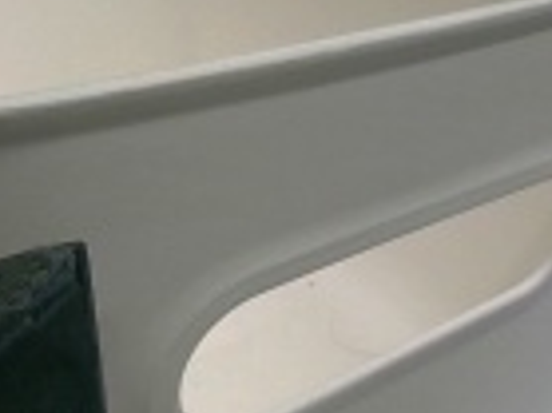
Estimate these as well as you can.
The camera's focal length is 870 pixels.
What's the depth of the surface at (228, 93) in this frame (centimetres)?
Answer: 10.4 centimetres
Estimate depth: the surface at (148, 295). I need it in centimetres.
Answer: 11.4 centimetres
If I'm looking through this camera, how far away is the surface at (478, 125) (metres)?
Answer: 0.132 metres
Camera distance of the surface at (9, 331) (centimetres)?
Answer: 7.5 centimetres
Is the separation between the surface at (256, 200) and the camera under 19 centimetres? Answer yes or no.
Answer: yes
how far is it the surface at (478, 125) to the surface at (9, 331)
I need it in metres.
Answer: 0.081 metres
